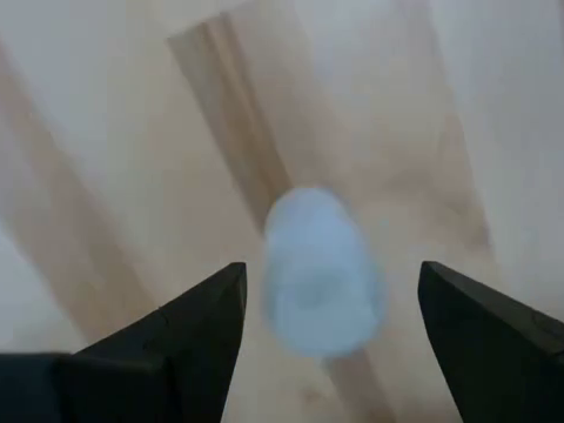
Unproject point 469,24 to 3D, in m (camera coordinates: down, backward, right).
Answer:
(-0.067, -0.133, 0.067)

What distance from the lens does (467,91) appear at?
0.14m

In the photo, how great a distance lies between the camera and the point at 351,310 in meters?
0.12

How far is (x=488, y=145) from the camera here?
146mm

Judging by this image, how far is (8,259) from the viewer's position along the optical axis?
0.16 m

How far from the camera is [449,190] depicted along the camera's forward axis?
15.2cm

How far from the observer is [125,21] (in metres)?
0.13

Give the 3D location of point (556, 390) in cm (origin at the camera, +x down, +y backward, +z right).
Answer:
(2.7, -5.6, 4.2)

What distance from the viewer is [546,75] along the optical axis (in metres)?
0.14

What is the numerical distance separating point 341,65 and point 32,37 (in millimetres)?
107

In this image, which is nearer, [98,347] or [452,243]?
[98,347]

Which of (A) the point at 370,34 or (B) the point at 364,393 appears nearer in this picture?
(A) the point at 370,34

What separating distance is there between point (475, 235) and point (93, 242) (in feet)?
0.52

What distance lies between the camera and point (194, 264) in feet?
0.53

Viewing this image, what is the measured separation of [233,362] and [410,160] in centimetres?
10.1

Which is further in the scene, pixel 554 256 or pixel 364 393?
pixel 364 393

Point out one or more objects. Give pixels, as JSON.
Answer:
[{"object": "pale bottle", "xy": [319, 288]}]

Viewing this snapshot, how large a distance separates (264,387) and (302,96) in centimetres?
13.3
